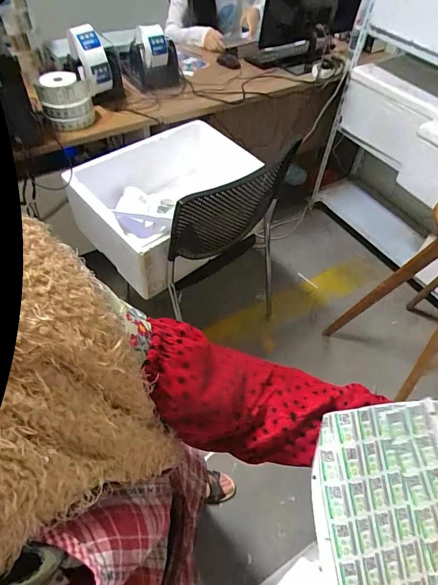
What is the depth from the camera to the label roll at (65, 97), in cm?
118.8
